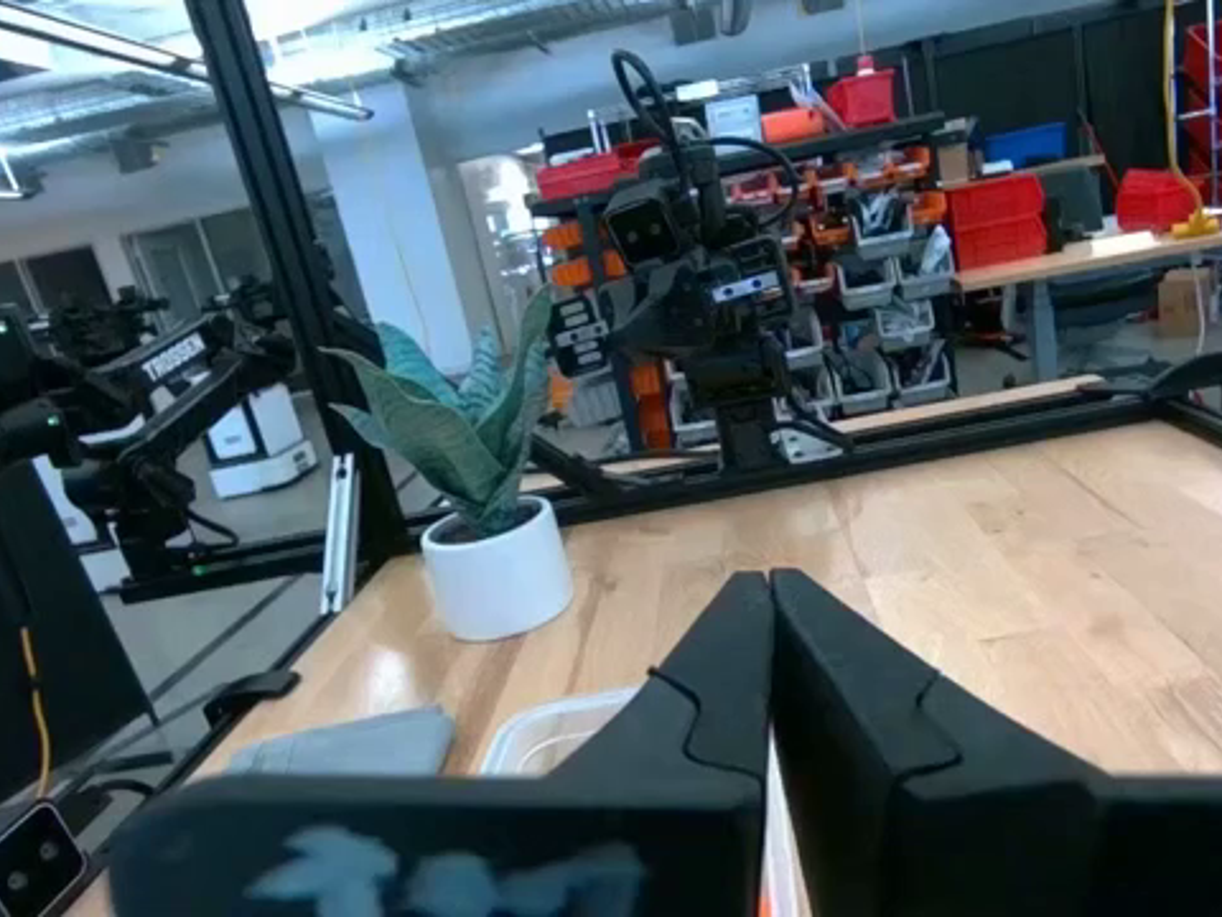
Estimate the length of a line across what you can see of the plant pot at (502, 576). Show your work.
Physical span ≈ 9.6 cm
Opposite edges: (430, 587), (564, 555)
Span in the image = √((564 - 430)² + (587 - 555)²) = 138 px
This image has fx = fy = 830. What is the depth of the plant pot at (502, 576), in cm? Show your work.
Distance = focal length × physical span / span in the image = 830 × 9.6 / 138 = 57.7 cm
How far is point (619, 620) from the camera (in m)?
0.566
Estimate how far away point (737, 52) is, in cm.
434.5
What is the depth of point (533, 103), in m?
4.719
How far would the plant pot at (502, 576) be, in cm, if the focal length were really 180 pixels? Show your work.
Distance = focal length × physical span / span in the image = 180 × 9.6 / 138 = 12.5 cm
